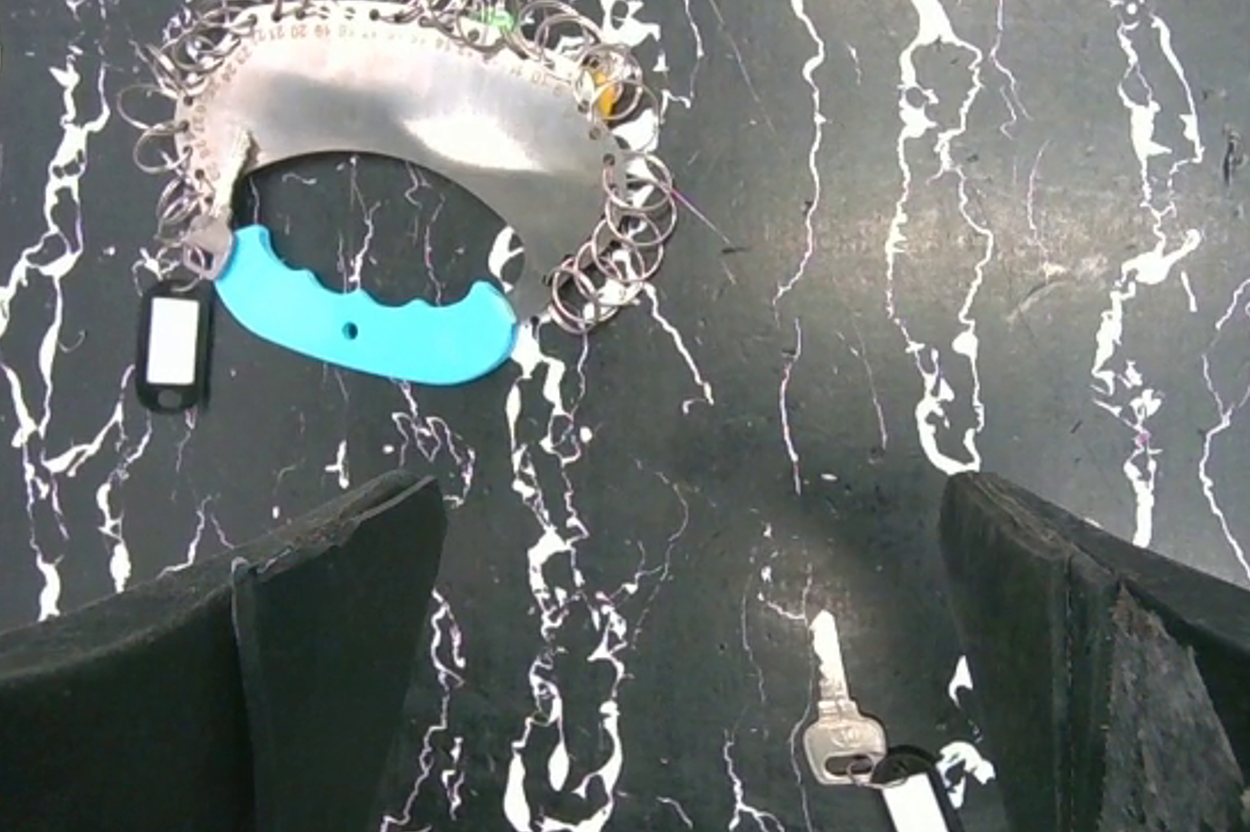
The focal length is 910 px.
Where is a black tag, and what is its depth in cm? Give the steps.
Position in the image: (175, 310)
Opposite edges: (169, 412), (177, 282)
Span in pixels = sqrt((177 - 169)^2 + (412 - 282)^2) = 130 px
Actual span ≈ 4.8 cm
Distance from the camera = focal length * actual span / span in pixels = 910 * 4.8 / 130 = 33.6 cm
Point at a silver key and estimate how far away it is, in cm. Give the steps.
Position in the image: (842, 741)
Opposite edges: (811, 625), (856, 783)
Span in pixels = sqrt((856 - 811)^2 + (783 - 625)^2) = 164 px
Actual span ≈ 4.9 cm
Distance from the camera = focal length * actual span / span in pixels = 910 * 4.9 / 164 = 27.2 cm
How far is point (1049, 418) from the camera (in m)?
0.26
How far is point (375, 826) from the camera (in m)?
0.11
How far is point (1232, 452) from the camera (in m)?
0.25
